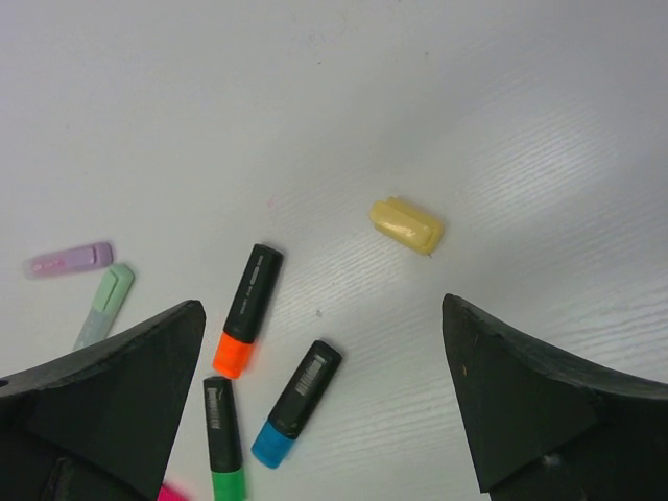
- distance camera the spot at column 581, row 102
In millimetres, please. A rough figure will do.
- 233 millimetres
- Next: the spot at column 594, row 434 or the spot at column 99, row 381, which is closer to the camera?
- the spot at column 594, row 434
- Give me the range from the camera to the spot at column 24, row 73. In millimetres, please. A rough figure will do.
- 409 millimetres
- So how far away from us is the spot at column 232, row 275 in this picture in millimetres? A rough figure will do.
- 329 millimetres
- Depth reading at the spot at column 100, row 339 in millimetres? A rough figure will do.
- 383 millimetres
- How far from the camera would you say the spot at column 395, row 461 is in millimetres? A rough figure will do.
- 286 millimetres
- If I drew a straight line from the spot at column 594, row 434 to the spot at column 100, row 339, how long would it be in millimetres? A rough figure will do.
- 416 millimetres
